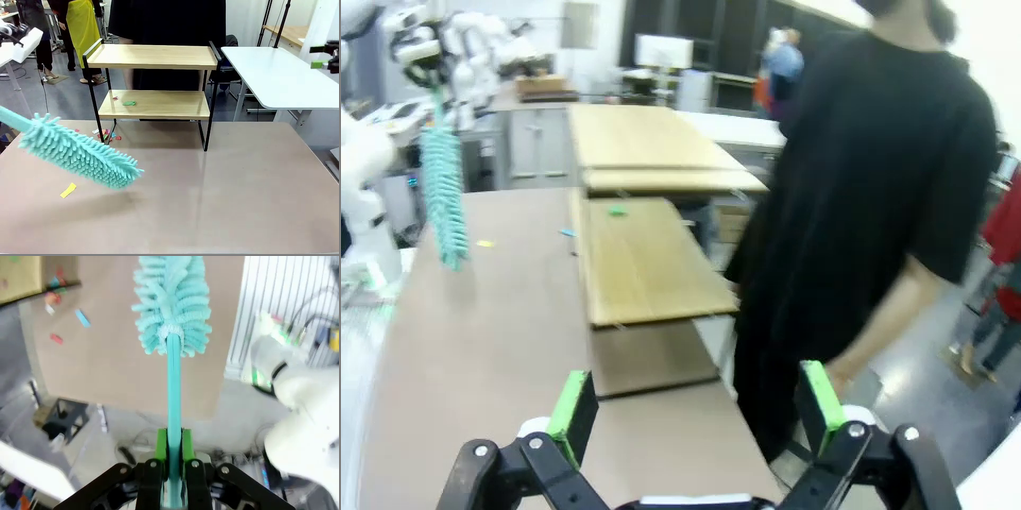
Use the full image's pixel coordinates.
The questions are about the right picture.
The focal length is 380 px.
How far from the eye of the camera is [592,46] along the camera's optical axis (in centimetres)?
546.8

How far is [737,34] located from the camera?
252.09 inches

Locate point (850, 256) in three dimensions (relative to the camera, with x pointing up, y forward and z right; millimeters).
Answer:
(18, 578, 275)

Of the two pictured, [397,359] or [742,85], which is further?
[742,85]

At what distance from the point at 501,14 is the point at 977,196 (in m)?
6.301

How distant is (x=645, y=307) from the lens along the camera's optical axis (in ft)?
1.648

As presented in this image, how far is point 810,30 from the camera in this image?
21.978ft

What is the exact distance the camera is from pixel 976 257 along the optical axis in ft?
11.259

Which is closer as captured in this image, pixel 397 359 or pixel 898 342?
pixel 397 359

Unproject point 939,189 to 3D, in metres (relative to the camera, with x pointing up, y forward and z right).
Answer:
(0.113, 0.459, 0.376)

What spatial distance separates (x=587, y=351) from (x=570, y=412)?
0.544 metres

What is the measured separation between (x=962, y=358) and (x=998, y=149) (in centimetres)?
220.5

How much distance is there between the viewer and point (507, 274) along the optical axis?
76.4 cm

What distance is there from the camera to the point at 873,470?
3.40 inches

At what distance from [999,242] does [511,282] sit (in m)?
2.361

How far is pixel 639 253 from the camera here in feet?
1.983

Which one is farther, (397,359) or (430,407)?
(397,359)
